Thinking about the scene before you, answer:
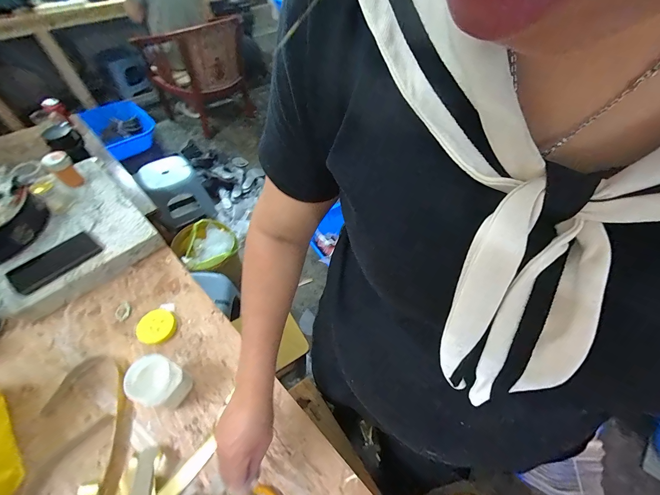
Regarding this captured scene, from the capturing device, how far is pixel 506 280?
134 millimetres

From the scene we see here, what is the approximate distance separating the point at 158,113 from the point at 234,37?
0.921 m

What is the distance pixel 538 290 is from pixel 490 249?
30mm

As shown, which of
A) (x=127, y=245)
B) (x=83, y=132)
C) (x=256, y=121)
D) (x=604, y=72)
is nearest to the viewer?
(x=604, y=72)

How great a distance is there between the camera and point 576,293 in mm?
126

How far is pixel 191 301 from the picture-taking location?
64.2 centimetres

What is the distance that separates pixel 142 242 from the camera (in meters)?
0.671

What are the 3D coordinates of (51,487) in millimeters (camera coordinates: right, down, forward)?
(-443, 381, 445)

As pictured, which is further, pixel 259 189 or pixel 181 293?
pixel 259 189

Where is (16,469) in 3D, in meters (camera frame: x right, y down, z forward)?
(-0.486, 0.343, 0.432)

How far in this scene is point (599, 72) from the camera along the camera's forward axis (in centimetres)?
11.9

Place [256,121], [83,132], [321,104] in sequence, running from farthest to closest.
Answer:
1. [256,121]
2. [83,132]
3. [321,104]

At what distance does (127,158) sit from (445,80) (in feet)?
7.505

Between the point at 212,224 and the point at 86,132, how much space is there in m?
0.857

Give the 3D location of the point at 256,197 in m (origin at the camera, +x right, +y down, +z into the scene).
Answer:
(-0.476, -0.321, 1.800)

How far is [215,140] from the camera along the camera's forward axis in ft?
6.949

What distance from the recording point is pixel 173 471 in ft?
1.524

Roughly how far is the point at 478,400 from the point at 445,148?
166 millimetres

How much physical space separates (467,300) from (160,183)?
5.397ft

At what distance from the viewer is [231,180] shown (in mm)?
1862

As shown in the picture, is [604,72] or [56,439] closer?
[604,72]

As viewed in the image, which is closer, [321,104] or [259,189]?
[321,104]

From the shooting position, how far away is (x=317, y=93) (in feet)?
0.605
